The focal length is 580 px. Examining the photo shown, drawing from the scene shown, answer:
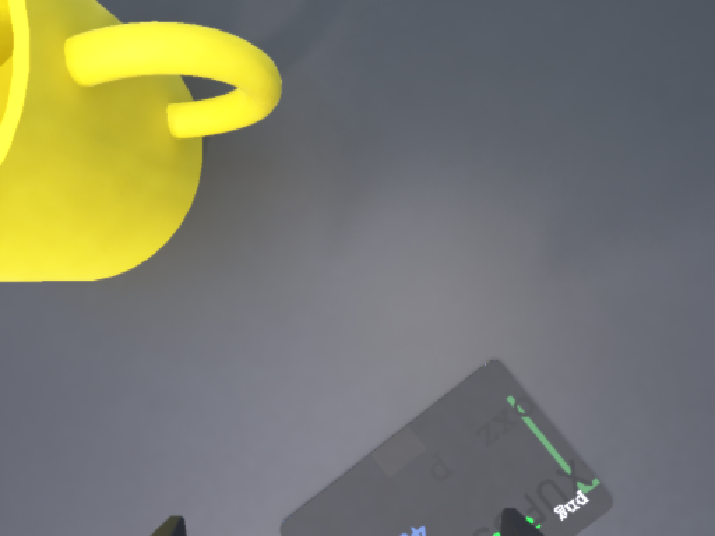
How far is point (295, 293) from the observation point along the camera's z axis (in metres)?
0.181

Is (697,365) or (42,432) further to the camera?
(42,432)

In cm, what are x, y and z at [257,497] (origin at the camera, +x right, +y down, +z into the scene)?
(-3.1, 7.2, 18.2)

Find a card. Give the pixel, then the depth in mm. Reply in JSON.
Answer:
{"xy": [462, 472], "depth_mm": 173}

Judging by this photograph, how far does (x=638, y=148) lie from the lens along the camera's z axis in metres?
0.169

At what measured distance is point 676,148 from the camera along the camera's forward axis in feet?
0.552

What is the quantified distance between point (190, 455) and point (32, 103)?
0.118 metres

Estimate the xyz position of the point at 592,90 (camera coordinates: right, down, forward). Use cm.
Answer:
(6.9, -5.2, 17.1)

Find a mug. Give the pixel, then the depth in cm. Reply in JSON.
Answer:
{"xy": [109, 140], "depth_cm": 13.4}

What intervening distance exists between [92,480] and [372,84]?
0.508 feet

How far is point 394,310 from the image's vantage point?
0.177 m

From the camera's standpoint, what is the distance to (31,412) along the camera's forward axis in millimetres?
192

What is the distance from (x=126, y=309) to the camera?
0.617 ft

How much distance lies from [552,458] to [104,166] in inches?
5.68

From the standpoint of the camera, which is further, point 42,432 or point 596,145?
point 42,432

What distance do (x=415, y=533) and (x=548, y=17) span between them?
0.522 ft

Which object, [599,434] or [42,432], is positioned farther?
[42,432]

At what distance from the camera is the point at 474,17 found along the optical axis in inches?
6.93

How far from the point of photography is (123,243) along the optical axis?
165mm
